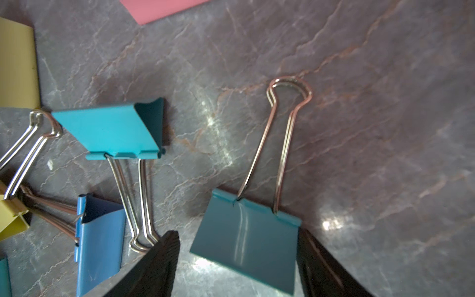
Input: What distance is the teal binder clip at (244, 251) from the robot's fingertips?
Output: 13 mm
